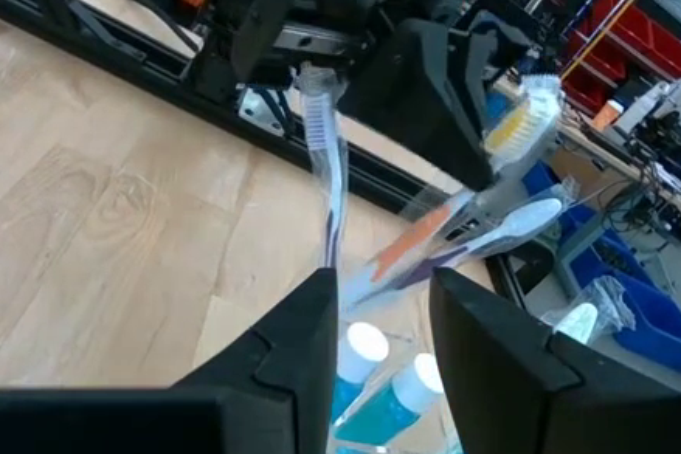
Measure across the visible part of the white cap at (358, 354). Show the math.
Real span ≈ 2.8 cm
Endpoints: (344, 378), (376, 327)
Span in the image = √((376 - 344)² + (378 - 327)²) = 60 px
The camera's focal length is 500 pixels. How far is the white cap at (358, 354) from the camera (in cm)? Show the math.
Depth = focal length × real span / span in the image = 500 × 2.8 / 60 = 23.3 cm
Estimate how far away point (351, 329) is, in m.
0.238
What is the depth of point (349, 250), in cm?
46.1
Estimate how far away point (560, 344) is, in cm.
6.9
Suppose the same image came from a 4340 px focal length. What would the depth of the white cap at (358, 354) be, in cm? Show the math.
Depth = focal length × real span / span in the image = 4340 × 2.8 / 60 = 202.5 cm
